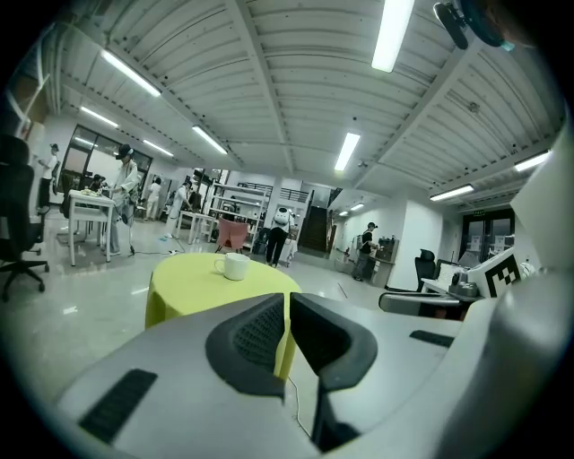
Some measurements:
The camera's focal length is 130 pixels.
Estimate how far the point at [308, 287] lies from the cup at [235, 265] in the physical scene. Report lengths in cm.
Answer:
231.4 cm
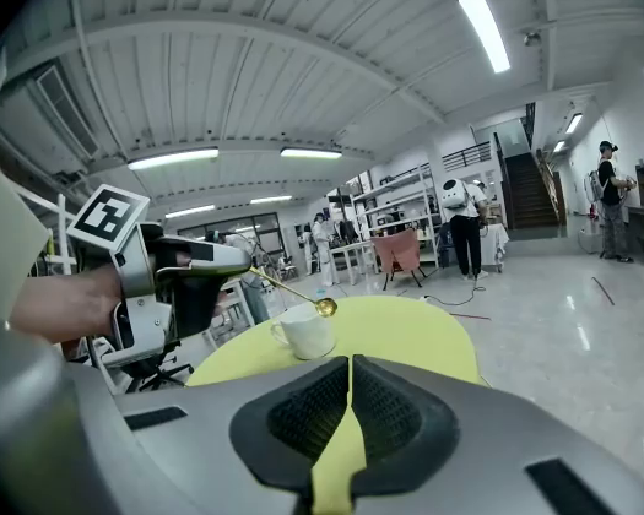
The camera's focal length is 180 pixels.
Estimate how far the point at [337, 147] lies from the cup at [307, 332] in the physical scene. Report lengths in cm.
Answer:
443.5 cm
